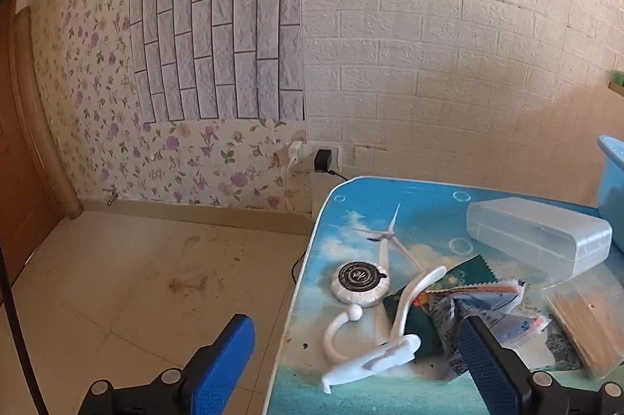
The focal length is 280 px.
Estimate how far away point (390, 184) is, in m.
0.297
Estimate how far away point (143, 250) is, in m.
0.958
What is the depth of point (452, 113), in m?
0.671
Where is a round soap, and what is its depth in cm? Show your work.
Location: (359, 282)
Opposite edges: (332, 277), (388, 289)
Apparent span = √((388 − 332)² + (289 − 277)²) = 57 px
Real span ≈ 3.8 cm
Distance = focal length × real span / apparent span = 280 × 3.8 / 57 = 18.7 cm
